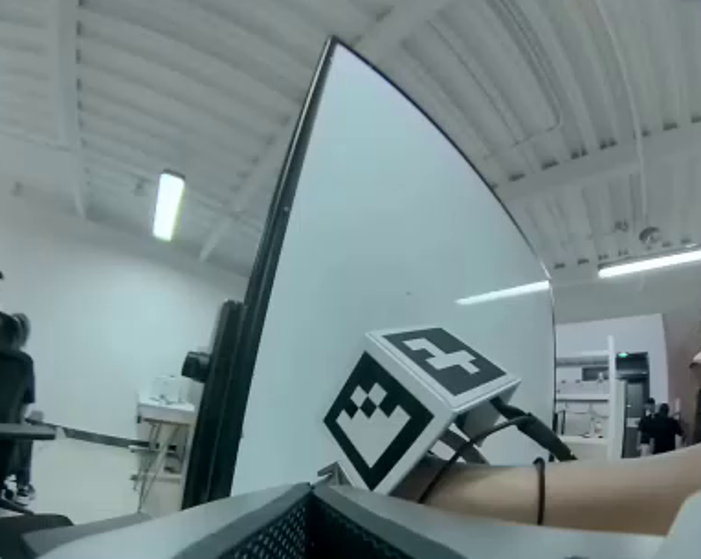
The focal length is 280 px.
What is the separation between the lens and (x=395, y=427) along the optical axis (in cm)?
14.4

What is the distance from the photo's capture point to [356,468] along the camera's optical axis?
14.8cm

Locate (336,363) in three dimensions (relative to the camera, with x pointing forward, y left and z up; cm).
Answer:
(30.0, 1.5, -9.4)

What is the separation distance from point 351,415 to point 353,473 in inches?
1.54

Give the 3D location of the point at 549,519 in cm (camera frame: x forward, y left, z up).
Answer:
(10.1, -11.8, -12.4)

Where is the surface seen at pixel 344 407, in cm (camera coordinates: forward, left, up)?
(17.6, 0.3, -8.8)

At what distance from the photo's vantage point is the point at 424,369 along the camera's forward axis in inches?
6.28

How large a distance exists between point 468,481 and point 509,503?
2.9 cm

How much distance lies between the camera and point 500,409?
16.6cm

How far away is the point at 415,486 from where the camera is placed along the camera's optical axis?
0.147m

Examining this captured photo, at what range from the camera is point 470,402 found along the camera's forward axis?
0.141m

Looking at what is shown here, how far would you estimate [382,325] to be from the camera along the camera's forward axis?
36.6 centimetres

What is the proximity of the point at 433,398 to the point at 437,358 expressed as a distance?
0.041 metres

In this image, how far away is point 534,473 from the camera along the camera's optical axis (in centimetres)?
12.7

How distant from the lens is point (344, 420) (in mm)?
172
